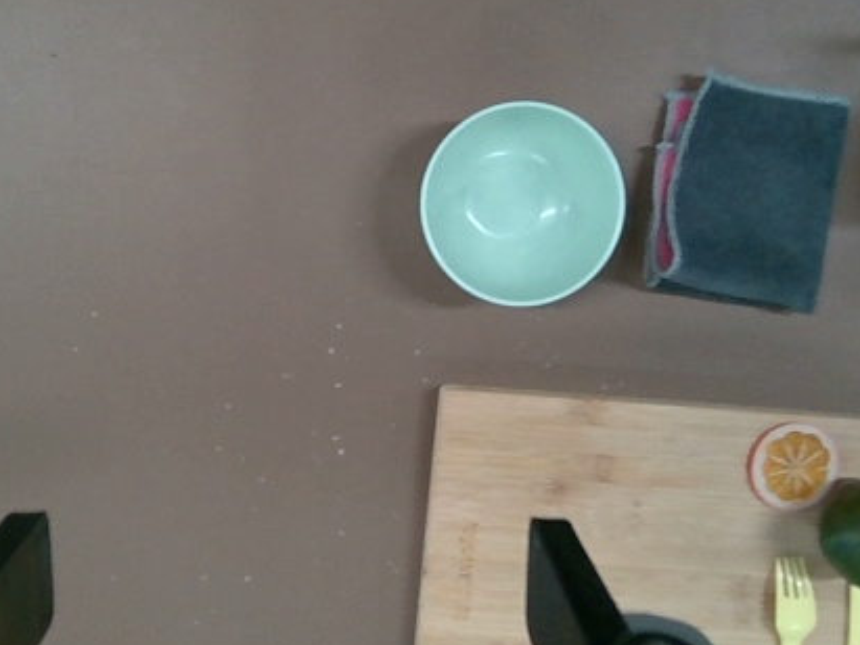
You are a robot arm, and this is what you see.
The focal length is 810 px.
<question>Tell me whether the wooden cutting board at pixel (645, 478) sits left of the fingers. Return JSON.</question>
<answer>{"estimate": false}</answer>
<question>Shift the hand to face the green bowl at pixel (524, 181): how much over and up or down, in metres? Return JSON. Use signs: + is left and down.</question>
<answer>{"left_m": -0.123, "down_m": -0.058}</answer>
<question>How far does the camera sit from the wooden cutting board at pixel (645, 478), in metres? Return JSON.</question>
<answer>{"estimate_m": 0.526}</answer>
